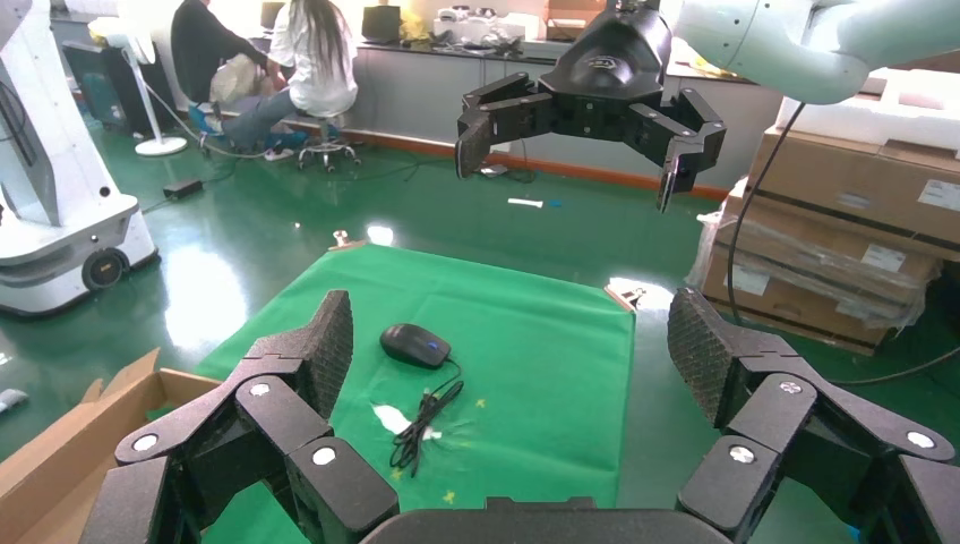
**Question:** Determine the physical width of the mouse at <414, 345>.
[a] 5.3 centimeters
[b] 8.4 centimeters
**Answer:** a

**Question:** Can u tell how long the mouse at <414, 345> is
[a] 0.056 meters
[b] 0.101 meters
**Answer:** b

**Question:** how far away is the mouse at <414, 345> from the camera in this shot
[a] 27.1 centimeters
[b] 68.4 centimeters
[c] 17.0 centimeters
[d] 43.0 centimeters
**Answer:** b

